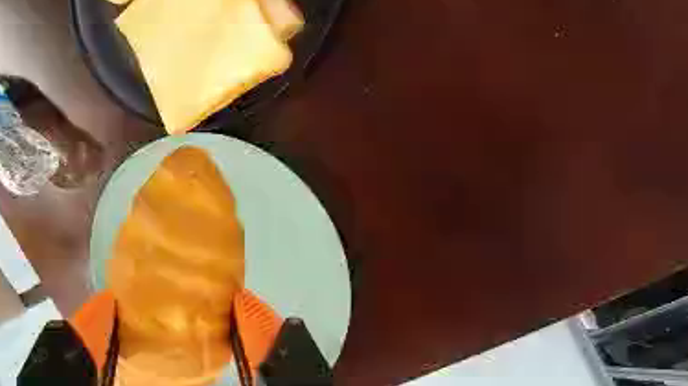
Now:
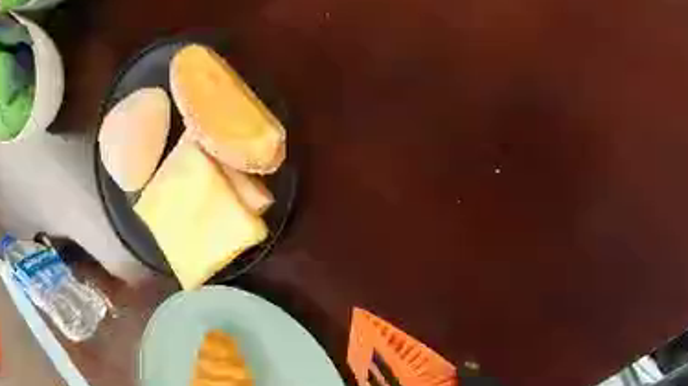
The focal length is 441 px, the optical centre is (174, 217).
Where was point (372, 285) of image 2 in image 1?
[408, 145]
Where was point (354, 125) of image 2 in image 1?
out of view
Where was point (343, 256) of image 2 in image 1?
[378, 106]
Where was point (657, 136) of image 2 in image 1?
out of view
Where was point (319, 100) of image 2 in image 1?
out of view
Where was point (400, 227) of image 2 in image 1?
[465, 68]
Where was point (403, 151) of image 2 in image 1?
out of view
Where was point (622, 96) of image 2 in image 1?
out of view
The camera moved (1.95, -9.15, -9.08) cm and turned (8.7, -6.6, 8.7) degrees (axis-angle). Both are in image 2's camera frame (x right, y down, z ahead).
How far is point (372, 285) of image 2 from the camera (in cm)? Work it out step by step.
Same point in image 1: (408, 145)
Lens distortion: small
With the camera's turn undone = (408, 145) rotated by (-8.7, 6.6, -8.7) degrees = (462, 170)
Parallax in y = 170 - 285 = -115 px
Pixels from centre = 170 - 217 = -47 px
Depth = (focal length * move down - pixels from centre * move ahead) / parallax = (441 * (-9.15) - (-47) * (-9.08)) / (-115) = (-4035.15 - 426.76) / (-115) = -4461.91 / (-115) = 38.8 cm
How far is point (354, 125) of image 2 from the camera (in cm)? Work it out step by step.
Same point in image 1: out of view, so can't triangulate
Depth: about 37.2 cm
